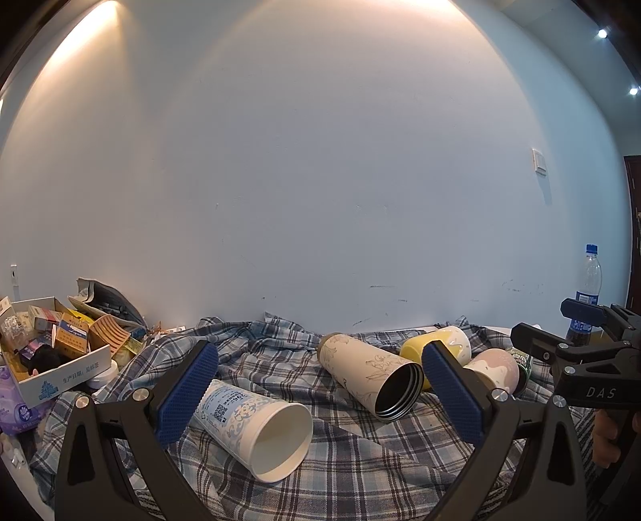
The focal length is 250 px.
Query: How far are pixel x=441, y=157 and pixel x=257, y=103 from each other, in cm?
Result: 47.6
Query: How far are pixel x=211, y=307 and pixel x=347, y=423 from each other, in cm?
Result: 39.8
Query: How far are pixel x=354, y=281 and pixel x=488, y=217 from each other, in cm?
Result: 44.9
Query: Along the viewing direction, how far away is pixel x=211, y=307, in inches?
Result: 20.6
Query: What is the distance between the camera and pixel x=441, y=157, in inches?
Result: 21.2
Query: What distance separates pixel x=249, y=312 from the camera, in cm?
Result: 53.7
